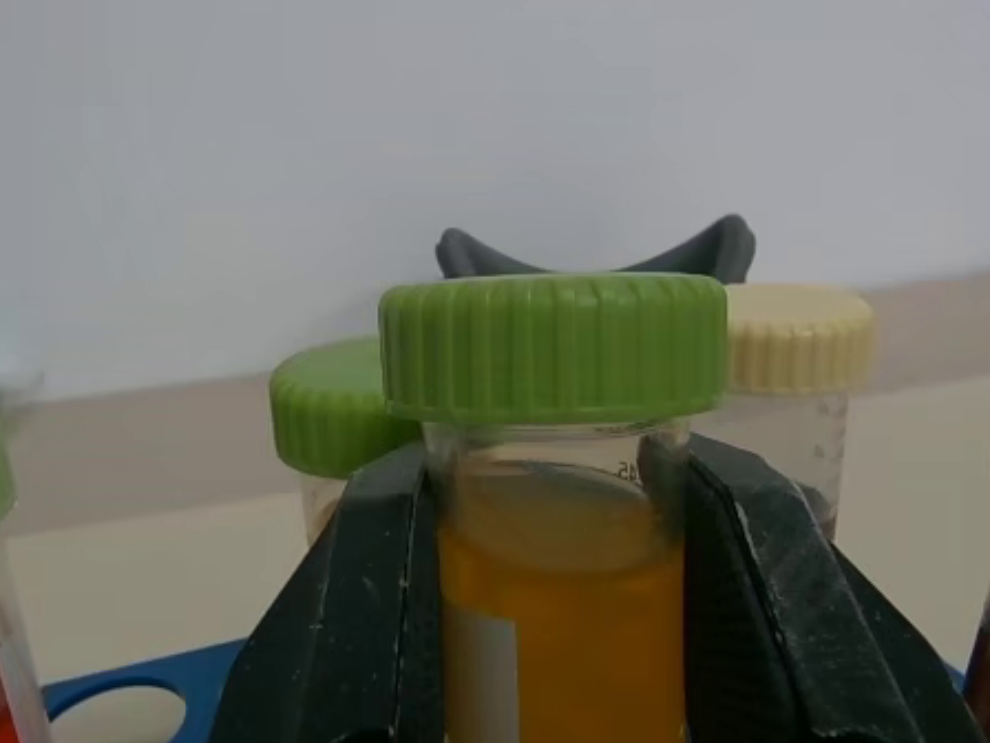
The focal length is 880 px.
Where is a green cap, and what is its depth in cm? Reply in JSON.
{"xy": [608, 348], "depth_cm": 7.3}
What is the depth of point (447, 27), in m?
0.522
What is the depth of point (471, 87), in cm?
53.6
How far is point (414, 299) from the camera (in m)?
0.079
